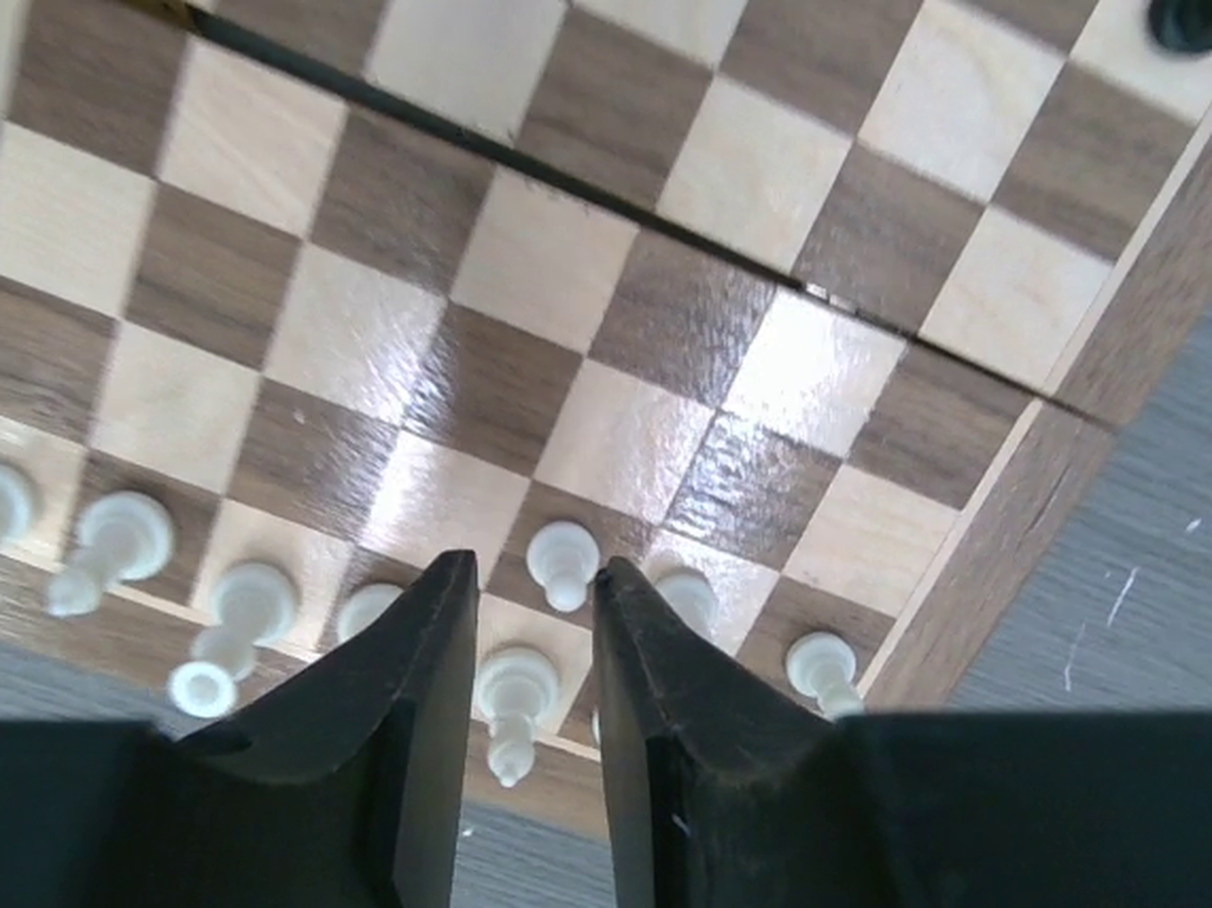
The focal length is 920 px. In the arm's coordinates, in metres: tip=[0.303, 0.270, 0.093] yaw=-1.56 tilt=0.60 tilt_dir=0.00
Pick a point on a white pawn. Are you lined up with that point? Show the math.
White pawn: pixel (563, 554)
Going straight down, the gripper lands at: (529, 478)
Error right in the picture ≈ 0.008 m
Error up in the picture ≈ -0.017 m
Picture right, in the arm's axes = (cos(yaw), sin(yaw)) = (cos(-1.56), sin(-1.56)) = (0.011, -1.000)
Picture up, in the arm's axes = (-sin(yaw), cos(yaw)) = (1.000, 0.011)
Move = error right × picture right + error up × picture up = 0.008 × (0.011, -1.000) + (-0.017) × (1.000, 0.011) = (-0.017, -0.008) m
Target = tip + move = (0.303, 0.270) + (-0.017, -0.008) = (0.286, 0.262) m
Length of the move = √((-0.017)² + (-0.008)²) = 0.019 m
Lined up (within 0.02 m)? 0.019 < 0.02, so yes
